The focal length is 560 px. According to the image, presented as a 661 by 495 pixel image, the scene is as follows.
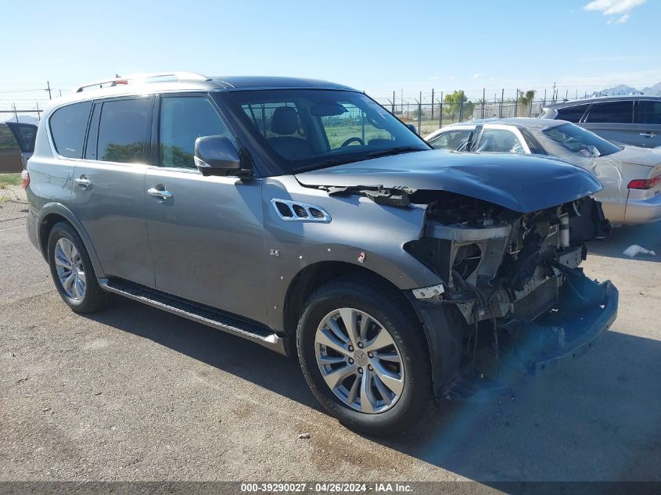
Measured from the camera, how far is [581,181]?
3.43 meters

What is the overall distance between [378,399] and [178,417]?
1.30 metres

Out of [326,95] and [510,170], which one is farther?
[326,95]

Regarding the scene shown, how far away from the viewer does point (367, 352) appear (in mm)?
3152

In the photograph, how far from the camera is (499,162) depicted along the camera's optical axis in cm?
341

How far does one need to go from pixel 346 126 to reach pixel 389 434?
2358 mm

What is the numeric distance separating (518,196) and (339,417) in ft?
5.38

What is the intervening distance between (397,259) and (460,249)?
399 mm

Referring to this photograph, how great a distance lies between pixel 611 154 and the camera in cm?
718

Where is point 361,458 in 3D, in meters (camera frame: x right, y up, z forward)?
(0.17, -1.16, 3.06)

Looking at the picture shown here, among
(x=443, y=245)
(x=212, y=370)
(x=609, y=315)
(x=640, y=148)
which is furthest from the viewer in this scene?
(x=640, y=148)

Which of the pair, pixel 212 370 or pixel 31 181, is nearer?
pixel 212 370

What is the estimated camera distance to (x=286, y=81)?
4.31m

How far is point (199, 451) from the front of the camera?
318cm

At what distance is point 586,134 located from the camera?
768cm

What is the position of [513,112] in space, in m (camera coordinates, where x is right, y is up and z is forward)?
(13.18, 9.75, 40.06)

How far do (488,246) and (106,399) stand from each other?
272 cm

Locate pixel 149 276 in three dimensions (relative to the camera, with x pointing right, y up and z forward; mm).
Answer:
(-1426, -227, 4371)

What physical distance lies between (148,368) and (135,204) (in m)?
1.26

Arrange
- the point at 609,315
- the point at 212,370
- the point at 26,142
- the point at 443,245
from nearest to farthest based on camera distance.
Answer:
the point at 443,245 < the point at 609,315 < the point at 212,370 < the point at 26,142

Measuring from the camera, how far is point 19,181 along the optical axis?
16406 millimetres

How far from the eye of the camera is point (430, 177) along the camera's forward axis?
9.69 feet

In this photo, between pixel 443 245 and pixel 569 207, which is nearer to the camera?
pixel 443 245
